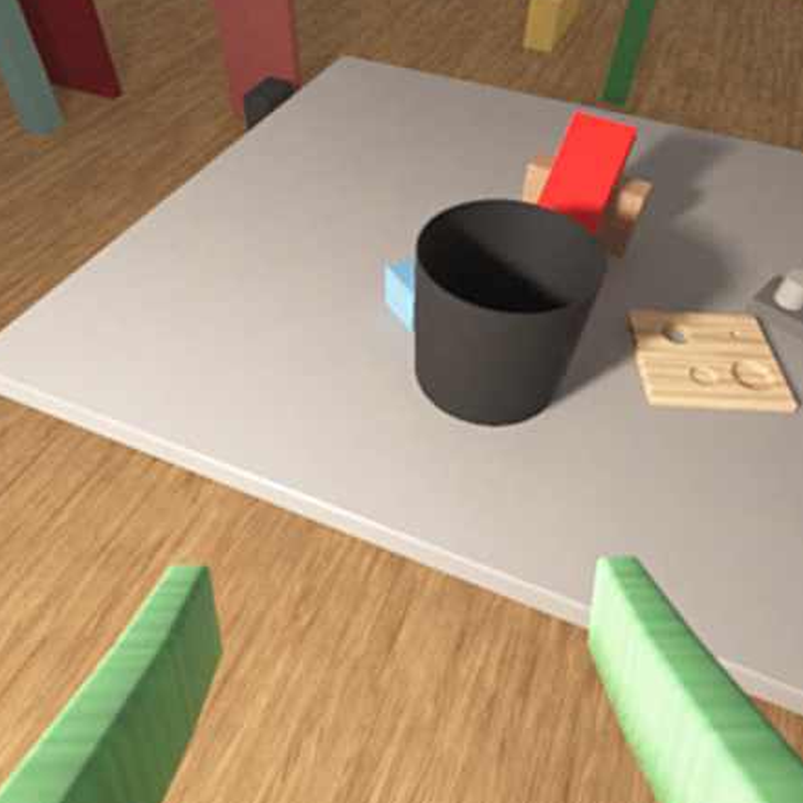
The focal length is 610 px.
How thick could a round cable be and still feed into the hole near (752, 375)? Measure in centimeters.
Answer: 3.6 centimetres
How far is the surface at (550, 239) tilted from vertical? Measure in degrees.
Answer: 1°
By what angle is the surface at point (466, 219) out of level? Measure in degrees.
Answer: 89°
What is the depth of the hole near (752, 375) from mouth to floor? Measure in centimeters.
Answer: 0.7 centimetres
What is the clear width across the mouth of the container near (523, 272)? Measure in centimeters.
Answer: 13.3 centimetres
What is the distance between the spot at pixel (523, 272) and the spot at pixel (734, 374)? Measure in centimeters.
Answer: 20.8 centimetres
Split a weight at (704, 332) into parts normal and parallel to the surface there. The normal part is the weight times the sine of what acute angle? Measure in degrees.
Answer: 90°
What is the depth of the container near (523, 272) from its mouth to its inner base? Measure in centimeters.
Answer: 11.9 centimetres
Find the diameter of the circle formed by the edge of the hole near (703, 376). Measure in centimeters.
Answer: 2.4 centimetres
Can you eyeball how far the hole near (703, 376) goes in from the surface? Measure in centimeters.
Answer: 0.4 centimetres
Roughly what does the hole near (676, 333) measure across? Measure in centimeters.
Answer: 2.9 centimetres
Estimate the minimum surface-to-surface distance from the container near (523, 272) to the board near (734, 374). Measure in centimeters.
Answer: 7.2 centimetres
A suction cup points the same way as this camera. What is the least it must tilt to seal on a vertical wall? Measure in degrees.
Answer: 50°
